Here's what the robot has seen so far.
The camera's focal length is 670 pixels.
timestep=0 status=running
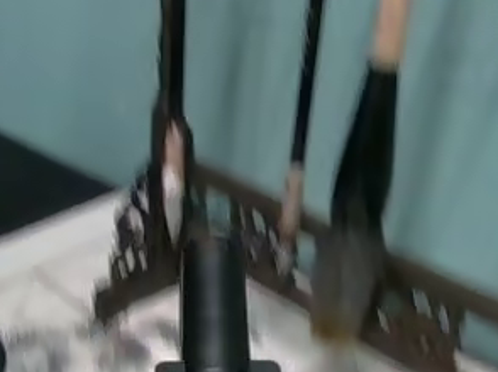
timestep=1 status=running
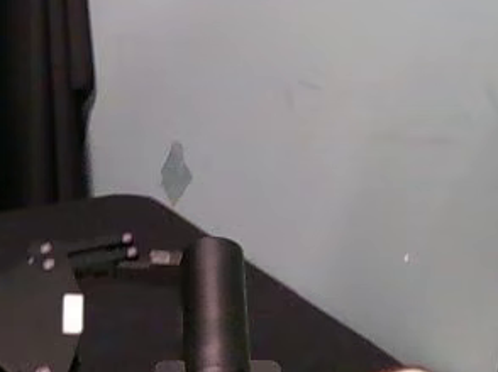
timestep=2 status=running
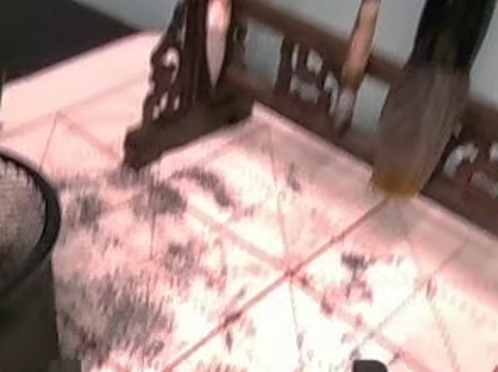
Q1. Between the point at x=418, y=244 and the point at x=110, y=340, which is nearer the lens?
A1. It looks like the point at x=110, y=340 is nearer.

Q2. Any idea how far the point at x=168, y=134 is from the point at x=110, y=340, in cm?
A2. Approximately 14.4 cm.

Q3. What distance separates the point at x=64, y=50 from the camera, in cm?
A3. Maybe 50.2 cm.

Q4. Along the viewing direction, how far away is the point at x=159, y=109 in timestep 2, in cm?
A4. Close to 40.3 cm.

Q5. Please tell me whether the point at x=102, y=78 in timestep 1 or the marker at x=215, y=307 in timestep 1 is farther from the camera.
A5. The point at x=102, y=78 in timestep 1, I'd say.

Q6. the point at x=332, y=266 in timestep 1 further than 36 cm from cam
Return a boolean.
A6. true

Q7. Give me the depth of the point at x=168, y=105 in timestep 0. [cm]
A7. Somewhere near 37.0 cm.

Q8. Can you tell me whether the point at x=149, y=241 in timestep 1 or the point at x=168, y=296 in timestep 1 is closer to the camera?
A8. The closer one is the point at x=168, y=296 in timestep 1.

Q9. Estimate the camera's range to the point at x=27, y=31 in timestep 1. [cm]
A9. Somewhere near 82.8 cm.

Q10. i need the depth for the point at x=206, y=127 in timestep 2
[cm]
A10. Maybe 42.1 cm.

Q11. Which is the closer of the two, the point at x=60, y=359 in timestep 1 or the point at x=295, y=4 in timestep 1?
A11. The point at x=60, y=359 in timestep 1 is nearer the lens.

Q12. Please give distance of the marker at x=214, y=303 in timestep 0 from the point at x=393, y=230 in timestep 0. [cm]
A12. My estimate is 29.5 cm.

